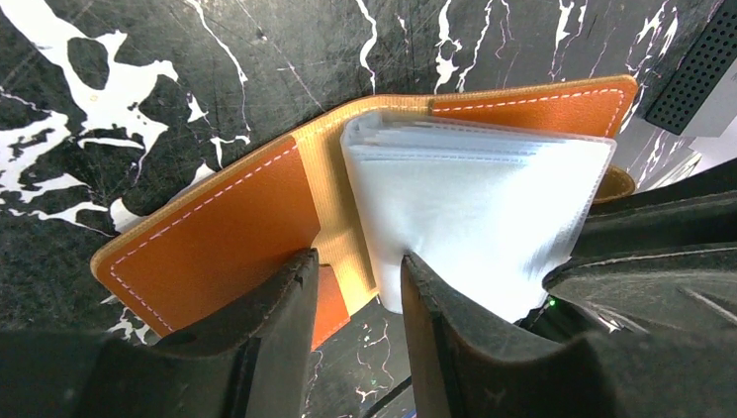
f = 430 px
For this image, determine the depth of the pockets at (477, 188). A rough figure will do. It's roughly 12 cm from the lens.
Tell me the distance from the viewpoint to the point at (202, 152). A rough figure will do. Looks like 10 cm.
Work out how far the point at (39, 187) is from the camera's viewpoint. A rough figure will do. Close to 8 cm.
Say which is nearer to the lens: the point at (274, 121) or the point at (512, 313). Closer: the point at (274, 121)
